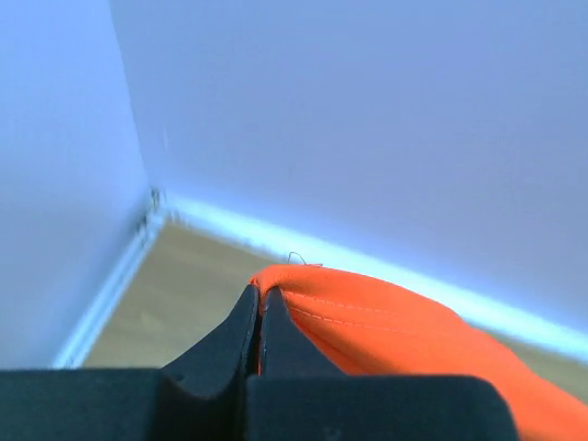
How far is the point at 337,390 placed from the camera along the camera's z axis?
0.032 meters

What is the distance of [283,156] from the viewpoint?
1.730ft

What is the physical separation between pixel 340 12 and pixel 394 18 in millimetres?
45

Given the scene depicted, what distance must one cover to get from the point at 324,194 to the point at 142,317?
281 millimetres

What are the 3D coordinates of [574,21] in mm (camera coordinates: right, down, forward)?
(205, -145, 326)

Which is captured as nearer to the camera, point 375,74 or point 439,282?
point 375,74

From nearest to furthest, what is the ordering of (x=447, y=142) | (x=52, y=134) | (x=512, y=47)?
(x=512, y=47)
(x=52, y=134)
(x=447, y=142)

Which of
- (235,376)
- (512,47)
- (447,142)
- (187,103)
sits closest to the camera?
(235,376)

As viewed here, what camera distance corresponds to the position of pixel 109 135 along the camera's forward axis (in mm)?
498

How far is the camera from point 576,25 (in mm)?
328

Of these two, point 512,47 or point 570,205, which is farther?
point 570,205

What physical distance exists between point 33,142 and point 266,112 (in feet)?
0.761

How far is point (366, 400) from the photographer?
0.032 metres

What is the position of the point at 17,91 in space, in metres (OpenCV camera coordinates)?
(-0.224, -0.104, 0.344)

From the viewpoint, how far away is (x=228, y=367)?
0.255ft

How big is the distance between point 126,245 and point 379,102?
0.411 metres

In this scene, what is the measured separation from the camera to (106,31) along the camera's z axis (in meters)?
0.435

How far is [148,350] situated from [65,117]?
0.280 m

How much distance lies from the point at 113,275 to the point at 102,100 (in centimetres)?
24.6

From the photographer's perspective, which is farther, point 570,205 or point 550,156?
point 570,205

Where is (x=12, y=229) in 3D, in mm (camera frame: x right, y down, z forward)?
(-257, 8, 383)

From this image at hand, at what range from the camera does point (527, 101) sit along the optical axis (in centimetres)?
38.3

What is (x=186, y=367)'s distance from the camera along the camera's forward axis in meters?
0.077
